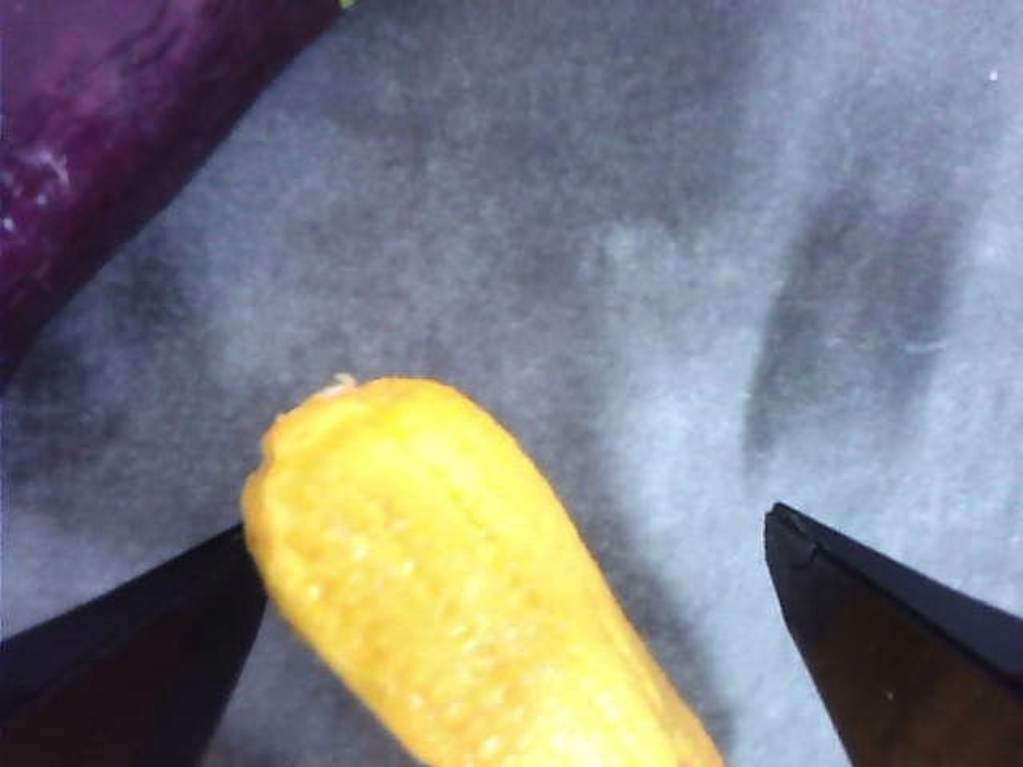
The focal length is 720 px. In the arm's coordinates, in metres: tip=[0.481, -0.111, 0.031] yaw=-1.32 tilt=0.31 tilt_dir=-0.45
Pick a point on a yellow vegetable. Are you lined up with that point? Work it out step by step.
Yellow vegetable: pixel (465, 608)
Going straight down, the gripper lands at: (523, 531)
Error right in the image ≈ -0.014 m
Error up in the image ≈ -0.003 m
Image right, in the arm's axes = (cos(yaw), sin(yaw)) = (cos(-1.32), sin(-1.32)) = (0.248, -0.969)
Image up, in the arm's axes = (-sin(yaw), cos(yaw)) = (0.969, 0.248)
Move = error right × image right + error up × image up = -0.014 × (0.248, -0.969) + (-0.003) × (0.969, 0.248) = (-0.006, 0.013) m
New position = tip + move = (0.481, -0.111) + (-0.006, 0.013) = (0.475, -0.098) m
Distance to move = √((-0.006)² + 0.013²) = 0.014 m
Lined up (within 0.02 m)? 0.014 < 0.02, so yes
